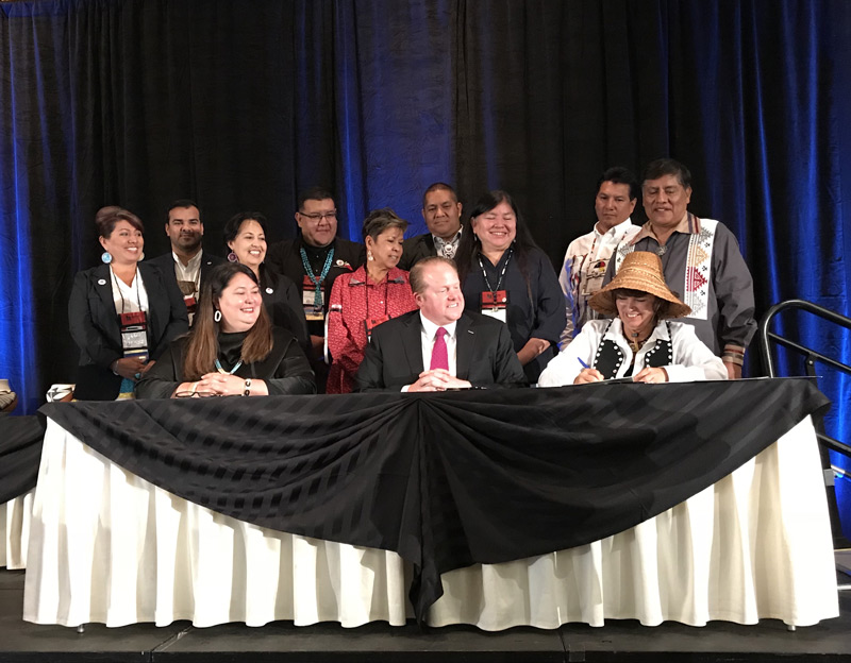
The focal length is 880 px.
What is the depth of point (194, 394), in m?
3.01
